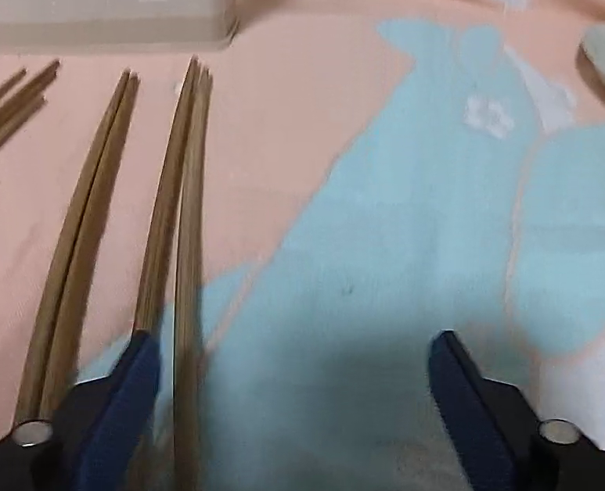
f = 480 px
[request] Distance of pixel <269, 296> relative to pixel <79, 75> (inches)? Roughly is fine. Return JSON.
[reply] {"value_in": 8}
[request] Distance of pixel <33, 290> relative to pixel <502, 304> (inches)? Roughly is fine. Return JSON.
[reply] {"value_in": 7}
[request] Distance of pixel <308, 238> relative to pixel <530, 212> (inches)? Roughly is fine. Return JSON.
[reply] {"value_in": 4}
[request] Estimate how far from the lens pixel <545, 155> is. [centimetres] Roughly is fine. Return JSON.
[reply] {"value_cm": 24}
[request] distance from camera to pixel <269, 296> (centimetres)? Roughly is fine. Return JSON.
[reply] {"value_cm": 17}
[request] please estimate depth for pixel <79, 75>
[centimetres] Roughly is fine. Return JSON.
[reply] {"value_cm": 26}
